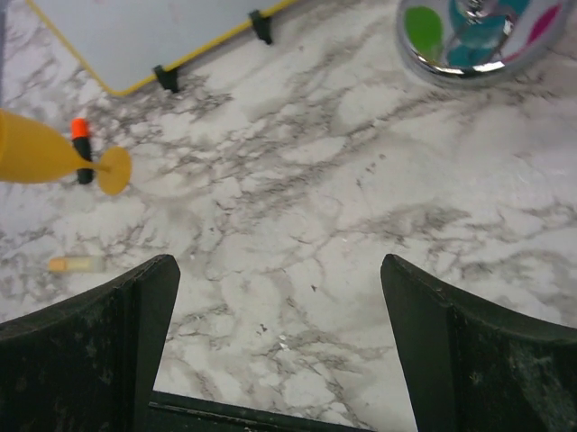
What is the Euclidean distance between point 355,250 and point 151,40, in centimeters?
36.4
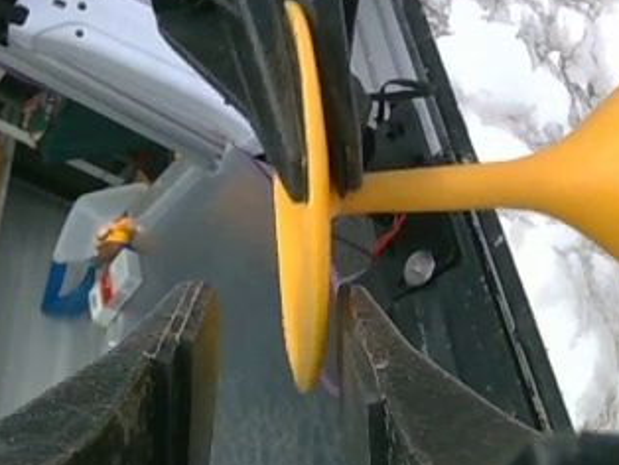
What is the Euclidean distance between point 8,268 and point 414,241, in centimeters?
242.5
